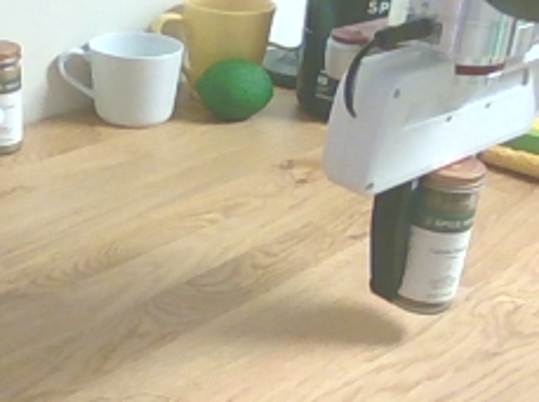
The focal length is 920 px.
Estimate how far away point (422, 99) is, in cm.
54.2
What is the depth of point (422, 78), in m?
0.528
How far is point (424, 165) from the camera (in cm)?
57.1
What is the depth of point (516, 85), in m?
0.605
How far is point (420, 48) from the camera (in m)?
0.544
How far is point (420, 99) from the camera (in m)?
0.540
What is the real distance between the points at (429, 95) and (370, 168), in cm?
6.1
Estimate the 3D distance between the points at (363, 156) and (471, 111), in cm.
10.3
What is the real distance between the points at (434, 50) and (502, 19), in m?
0.041
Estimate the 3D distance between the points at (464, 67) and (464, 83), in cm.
2.2
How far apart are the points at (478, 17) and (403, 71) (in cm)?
5.5
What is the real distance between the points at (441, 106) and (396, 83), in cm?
5.8
